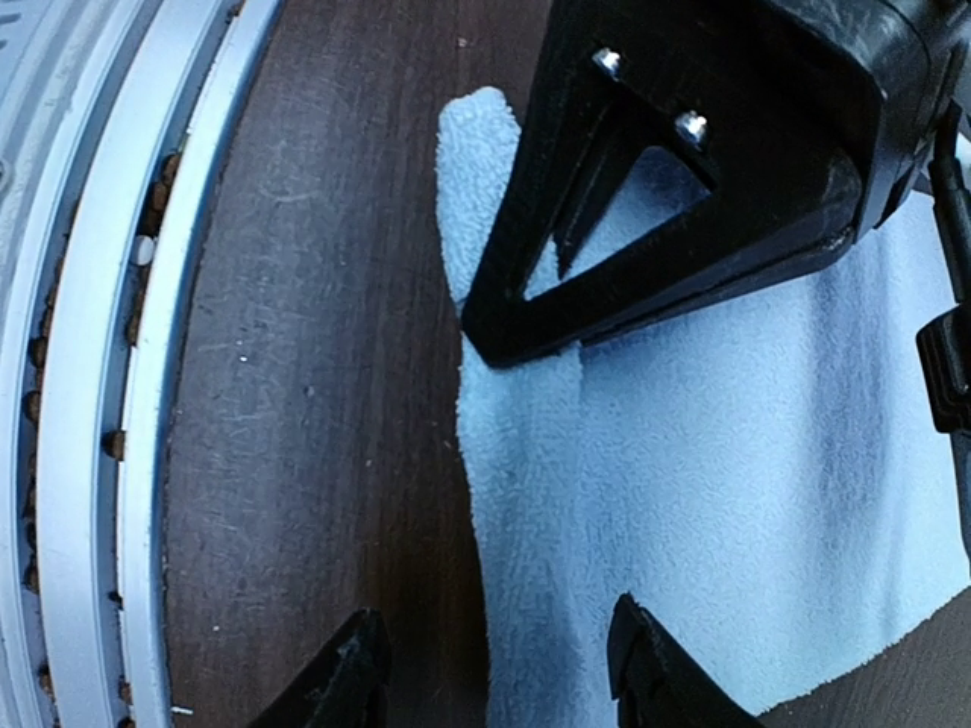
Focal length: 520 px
Gripper vs the pale blue towel at <729, 457> in the camera picture: move up or move down to point straight at it?
Up.

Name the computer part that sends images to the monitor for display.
The graphics card.

Guess how far the pale blue towel at <729, 457> is from the lens.
12.9 centimeters.

Figure out whether the pale blue towel at <729, 457> lies left or right of the hand.
Right.

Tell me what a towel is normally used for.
Drying or wiping things.

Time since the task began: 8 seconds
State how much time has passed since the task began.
8 seconds

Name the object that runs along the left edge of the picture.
It is a silvery, curved, ridged object with brown bits in its grooves.

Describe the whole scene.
A black robotic gripper is touching a light blue cloth spread on a dark wood-look surface. A silvery, ridged object with brown bits in its grooves curves along the left side. Two dark fingertips poke in from the bottom edge.

